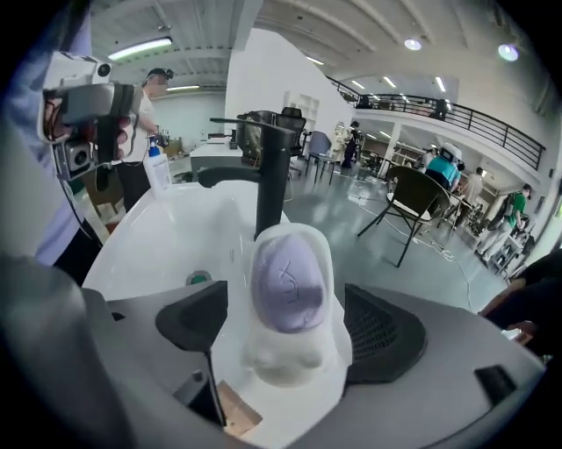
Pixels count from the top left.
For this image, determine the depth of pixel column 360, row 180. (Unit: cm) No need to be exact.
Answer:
approximately 284 cm
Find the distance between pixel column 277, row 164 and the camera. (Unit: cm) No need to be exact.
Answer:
approximately 16 cm
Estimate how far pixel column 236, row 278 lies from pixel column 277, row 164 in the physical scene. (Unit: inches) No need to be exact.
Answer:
approximately 6 in
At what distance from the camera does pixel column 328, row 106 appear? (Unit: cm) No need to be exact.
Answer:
approximately 331 cm
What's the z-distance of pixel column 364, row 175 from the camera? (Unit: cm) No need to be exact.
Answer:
approximately 293 cm
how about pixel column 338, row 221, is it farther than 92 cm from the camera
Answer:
yes
